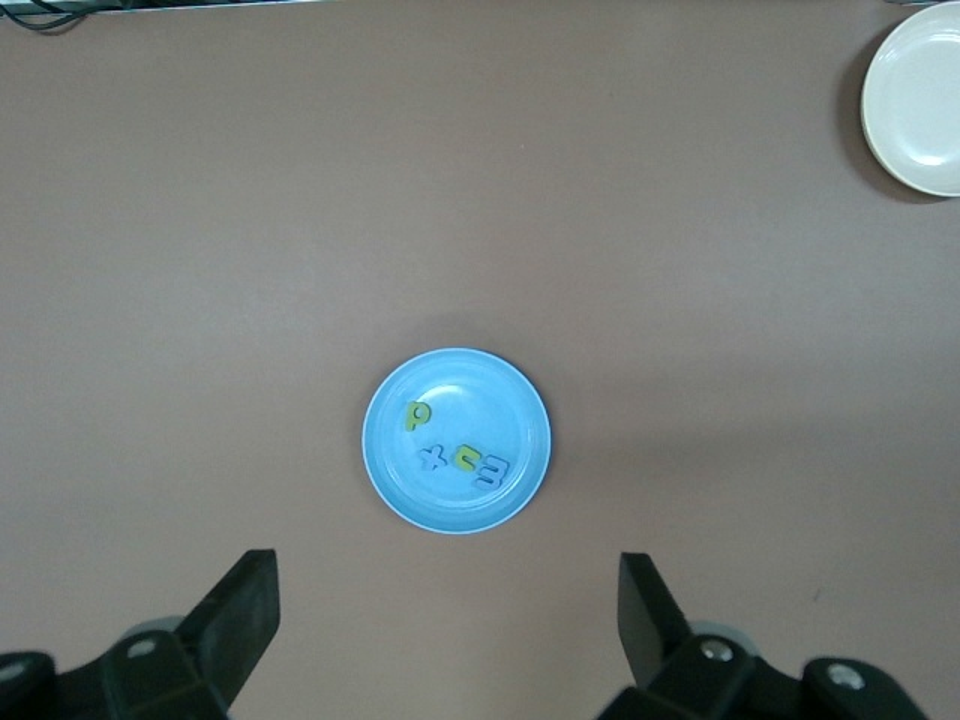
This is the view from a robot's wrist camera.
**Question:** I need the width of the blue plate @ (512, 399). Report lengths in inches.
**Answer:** about 7.9 inches

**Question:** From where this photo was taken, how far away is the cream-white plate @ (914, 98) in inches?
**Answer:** about 24.2 inches

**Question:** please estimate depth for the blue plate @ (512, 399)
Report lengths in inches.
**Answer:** about 24.9 inches

